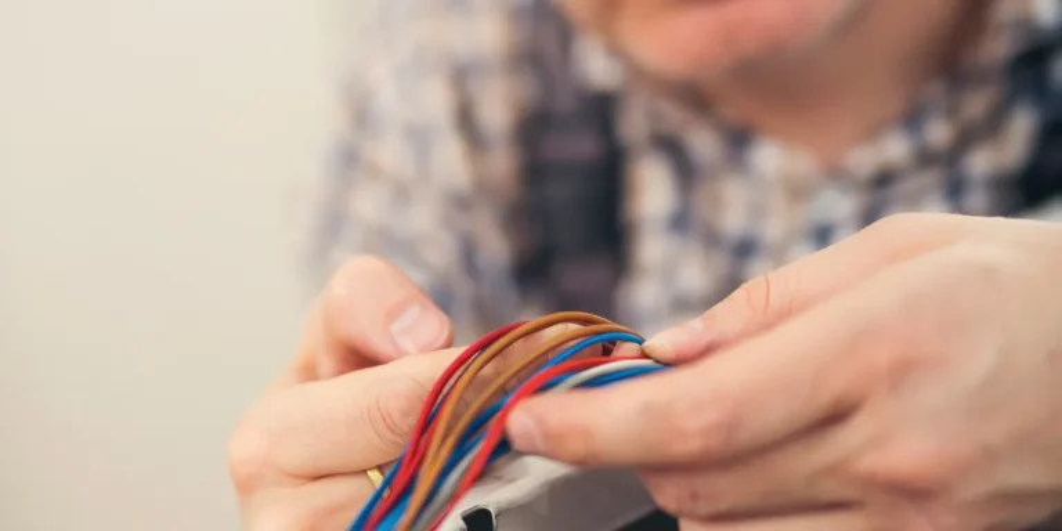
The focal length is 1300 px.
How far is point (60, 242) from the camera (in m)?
0.699
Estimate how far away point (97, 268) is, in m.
0.699
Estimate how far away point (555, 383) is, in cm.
25.8
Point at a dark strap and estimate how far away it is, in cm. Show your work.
Position in the image: (569, 184)
Opposite edges: (552, 10), (580, 309)
Apparent span = √((580 - 552)² + (309 - 10)²) = 300 px
Real span ≈ 12.0 cm
Depth = focal length · real span / apparent span = 1300 · 12.0 / 300 = 52.0 cm
